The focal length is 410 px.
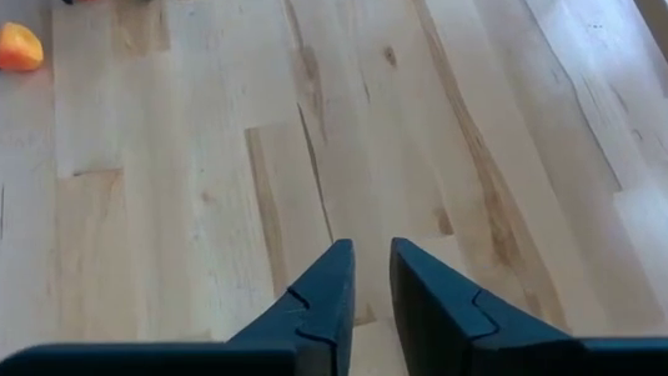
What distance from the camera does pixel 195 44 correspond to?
0.33 meters

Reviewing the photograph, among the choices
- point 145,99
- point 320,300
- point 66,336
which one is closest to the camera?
point 320,300

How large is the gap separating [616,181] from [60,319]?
0.40 metres

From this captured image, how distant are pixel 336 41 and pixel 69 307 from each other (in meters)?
0.27

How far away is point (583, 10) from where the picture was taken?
36.9 centimetres

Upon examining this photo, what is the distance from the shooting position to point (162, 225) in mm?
277

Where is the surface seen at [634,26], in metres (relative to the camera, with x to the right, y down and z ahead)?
(0.276, -0.148, 0.367)

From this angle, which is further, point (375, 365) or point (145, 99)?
point (145, 99)

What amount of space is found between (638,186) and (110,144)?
400 millimetres

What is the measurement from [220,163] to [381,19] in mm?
183

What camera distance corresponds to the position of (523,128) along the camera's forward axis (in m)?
0.32

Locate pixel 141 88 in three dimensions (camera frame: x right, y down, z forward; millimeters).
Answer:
(-145, -75, 310)

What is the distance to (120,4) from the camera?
0.33m

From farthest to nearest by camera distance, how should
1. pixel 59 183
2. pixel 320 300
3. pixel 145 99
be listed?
1. pixel 145 99
2. pixel 59 183
3. pixel 320 300

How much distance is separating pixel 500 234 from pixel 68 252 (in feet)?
0.97

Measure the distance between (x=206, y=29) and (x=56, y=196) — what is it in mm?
168

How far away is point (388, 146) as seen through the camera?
309 mm

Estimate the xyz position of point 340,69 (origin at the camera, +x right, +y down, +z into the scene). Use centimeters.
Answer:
(0.5, -9.5, 32.8)

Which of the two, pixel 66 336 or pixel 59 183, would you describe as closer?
pixel 66 336

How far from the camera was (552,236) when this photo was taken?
0.29 metres

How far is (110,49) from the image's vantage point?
319 mm

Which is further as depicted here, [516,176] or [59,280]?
[516,176]

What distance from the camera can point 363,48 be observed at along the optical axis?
337 mm
